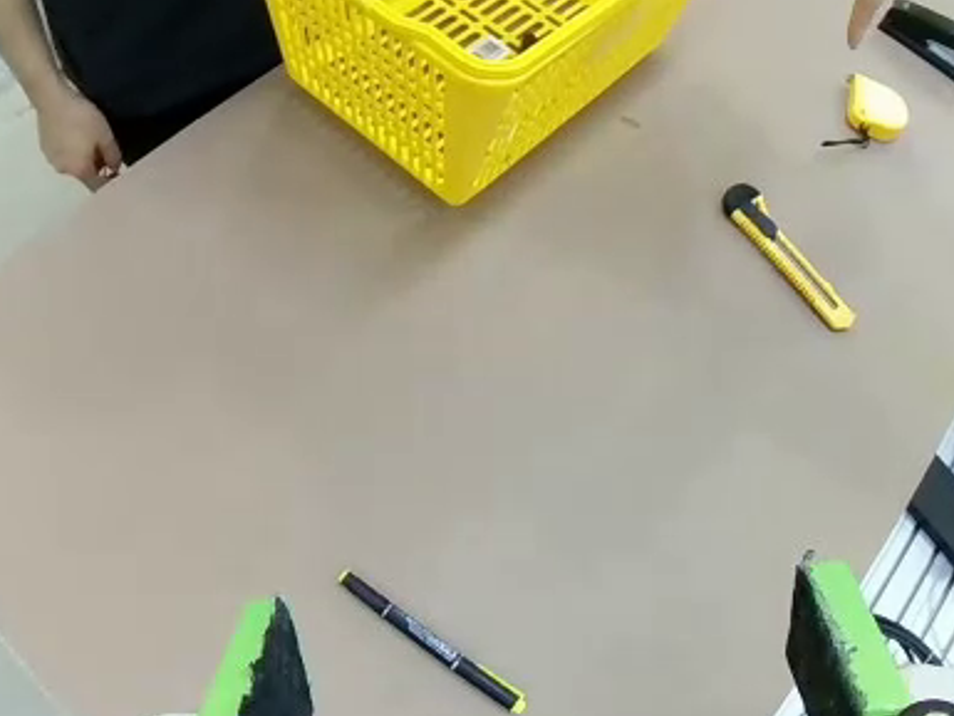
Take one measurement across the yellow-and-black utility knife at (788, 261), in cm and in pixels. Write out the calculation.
Actual span ≈ 14.3 cm
Edges: (731, 187), (841, 330)
Span in the image = √((841 − 731)² + (330 − 187)²) = 180 px
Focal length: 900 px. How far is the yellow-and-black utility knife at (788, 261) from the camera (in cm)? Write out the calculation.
Distance from the camera = focal length × actual span ÷ span in the image = 900 × 14.3 ÷ 180 = 71.5 cm
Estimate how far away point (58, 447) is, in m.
0.533
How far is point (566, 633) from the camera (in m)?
0.527
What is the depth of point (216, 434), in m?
0.555
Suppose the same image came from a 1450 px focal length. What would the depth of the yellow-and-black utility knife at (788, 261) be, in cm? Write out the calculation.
Distance from the camera = focal length × actual span ÷ span in the image = 1450 × 14.3 ÷ 180 = 115.2 cm
